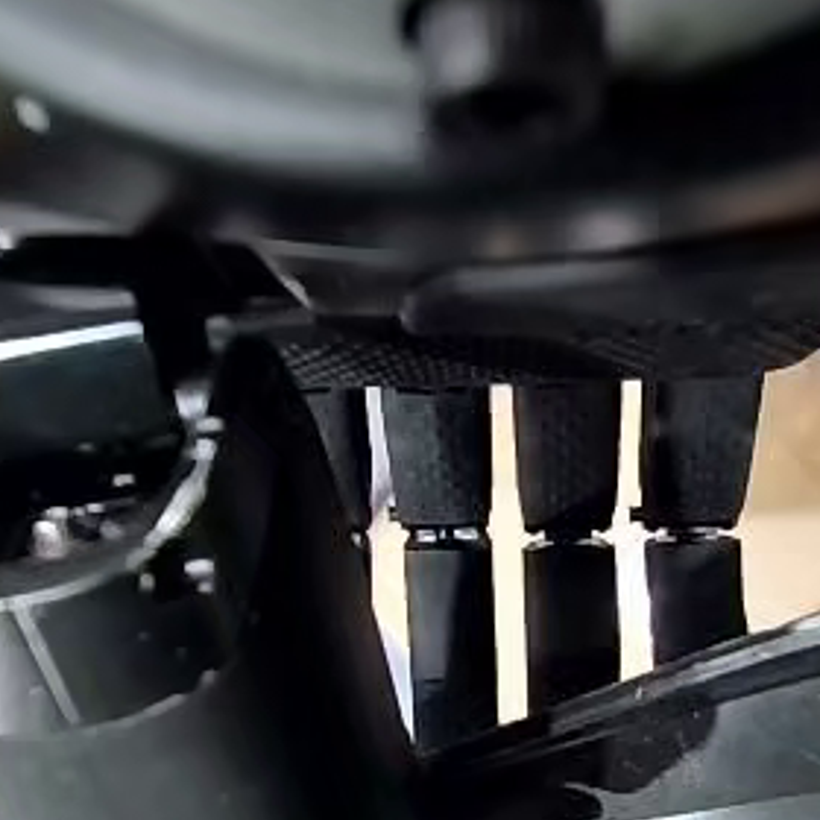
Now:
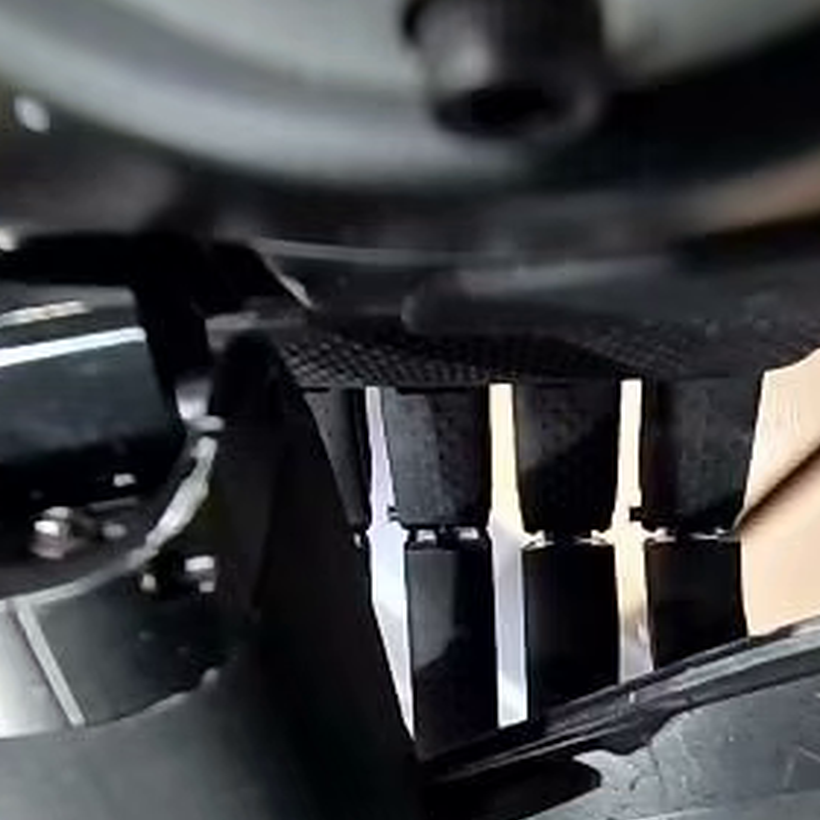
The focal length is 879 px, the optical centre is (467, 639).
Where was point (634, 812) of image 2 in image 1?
moved
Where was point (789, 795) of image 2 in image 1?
moved
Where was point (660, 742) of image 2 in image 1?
moved
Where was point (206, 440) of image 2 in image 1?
on the gripper
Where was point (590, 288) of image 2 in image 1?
on the gripper
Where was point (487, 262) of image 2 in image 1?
on the gripper
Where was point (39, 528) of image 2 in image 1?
on the gripper
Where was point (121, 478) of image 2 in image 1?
on the gripper
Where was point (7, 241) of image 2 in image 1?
on the gripper
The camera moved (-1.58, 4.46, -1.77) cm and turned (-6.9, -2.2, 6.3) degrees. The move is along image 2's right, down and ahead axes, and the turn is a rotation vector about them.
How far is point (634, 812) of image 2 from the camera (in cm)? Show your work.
In image 1: it moved, so can't triangulate
Estimated depth: about 8.2 cm
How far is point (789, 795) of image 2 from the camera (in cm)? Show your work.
In image 1: it moved, so can't triangulate
Estimated depth: about 7.8 cm
